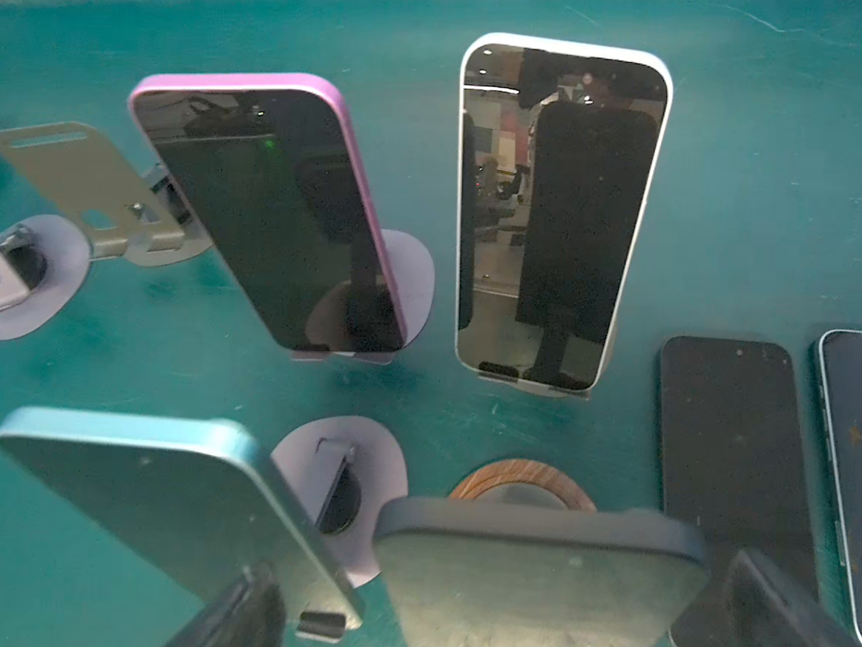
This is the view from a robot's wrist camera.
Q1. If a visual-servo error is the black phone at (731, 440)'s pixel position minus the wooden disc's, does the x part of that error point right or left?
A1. Right.

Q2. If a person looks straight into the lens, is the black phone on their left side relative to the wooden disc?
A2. Yes.

